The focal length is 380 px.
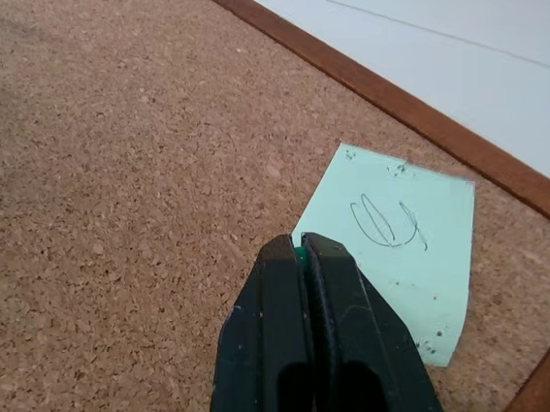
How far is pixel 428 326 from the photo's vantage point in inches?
4.19

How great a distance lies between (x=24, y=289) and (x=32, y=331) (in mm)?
13

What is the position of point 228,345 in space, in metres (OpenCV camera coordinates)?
(-0.008, 0.023, 0.063)

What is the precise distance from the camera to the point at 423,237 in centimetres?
12.6

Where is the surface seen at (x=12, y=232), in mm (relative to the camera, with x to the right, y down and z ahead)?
(-79, 8, 111)

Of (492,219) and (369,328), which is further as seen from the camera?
(492,219)

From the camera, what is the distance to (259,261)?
8.7 cm

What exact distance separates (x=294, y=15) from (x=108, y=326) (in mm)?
221

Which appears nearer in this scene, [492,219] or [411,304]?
[411,304]

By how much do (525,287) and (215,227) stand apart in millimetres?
96

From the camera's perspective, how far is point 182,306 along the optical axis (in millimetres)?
102

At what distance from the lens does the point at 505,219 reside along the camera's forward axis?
13.5 centimetres

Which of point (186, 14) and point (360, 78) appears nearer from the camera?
point (360, 78)

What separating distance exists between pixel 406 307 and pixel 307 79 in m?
0.114

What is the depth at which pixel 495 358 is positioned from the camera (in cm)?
10.3

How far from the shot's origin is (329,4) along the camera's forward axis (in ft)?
0.860

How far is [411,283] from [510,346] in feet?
0.097

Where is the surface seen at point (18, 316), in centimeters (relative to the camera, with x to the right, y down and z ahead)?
(-6.7, 2.9, 9.5)

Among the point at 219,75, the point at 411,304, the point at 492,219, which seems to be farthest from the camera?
the point at 219,75

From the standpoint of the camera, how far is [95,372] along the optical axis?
8.9 cm

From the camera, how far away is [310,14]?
0.250 meters

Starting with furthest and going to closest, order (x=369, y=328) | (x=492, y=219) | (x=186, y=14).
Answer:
(x=186, y=14) > (x=492, y=219) > (x=369, y=328)

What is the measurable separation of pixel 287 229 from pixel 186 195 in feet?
0.116
